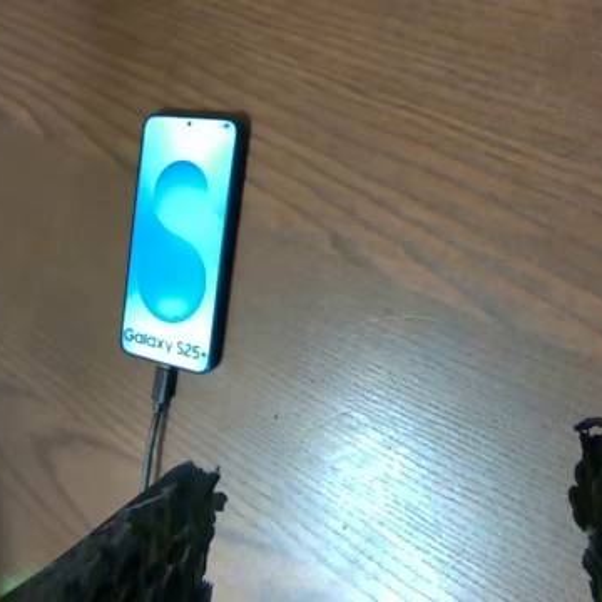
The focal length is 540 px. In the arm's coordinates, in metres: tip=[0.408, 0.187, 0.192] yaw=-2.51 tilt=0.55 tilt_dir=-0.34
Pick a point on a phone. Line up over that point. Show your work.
Phone: pixel (194, 142)
Where the gripper would land: (500, 374)
Error right in the image ≈ -0.180 m
Error up in the image ≈ 0.134 m
Image right, in the arm's axes = (cos(yaw), sin(yaw)) = (cos(-2.51), sin(-2.51)) = (-0.807, -0.590)
Image up, in the arm's axes = (-sin(yaw), cos(yaw)) = (0.590, -0.807)
Move = error right · image right + error up · image up = -0.180 · (-0.807, -0.590) + 0.134 · (0.590, -0.807) = (0.224, -0.002) m
Goal = tip + move = (0.408, 0.187) + (0.224, -0.002) = (0.632, 0.185) m
Length of the move = √(0.224² + (-0.002)²) = 0.224 m
Already lined up (within 0.02 m)? 0.224 ≥ 0.02, so no
